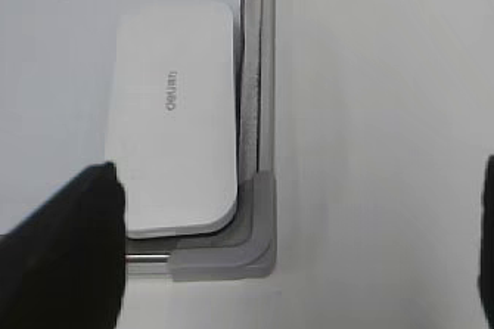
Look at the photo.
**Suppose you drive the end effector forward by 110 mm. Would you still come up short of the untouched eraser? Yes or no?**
yes

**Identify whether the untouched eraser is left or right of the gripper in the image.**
Left for the untouched eraser.

